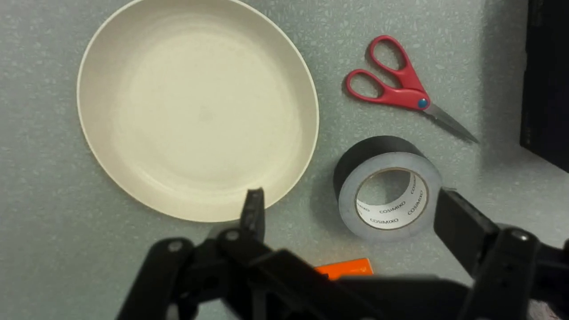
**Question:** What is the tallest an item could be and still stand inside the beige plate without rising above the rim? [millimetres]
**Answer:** ~26 mm

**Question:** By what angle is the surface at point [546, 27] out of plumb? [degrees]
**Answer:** ~4 deg

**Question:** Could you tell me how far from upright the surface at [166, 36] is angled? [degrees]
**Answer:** ~84 deg

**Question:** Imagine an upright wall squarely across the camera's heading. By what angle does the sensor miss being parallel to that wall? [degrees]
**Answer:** ~65 deg

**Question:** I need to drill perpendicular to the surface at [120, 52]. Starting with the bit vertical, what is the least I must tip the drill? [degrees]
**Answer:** ~28 deg

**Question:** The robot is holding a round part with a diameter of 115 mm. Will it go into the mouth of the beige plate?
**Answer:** Yes

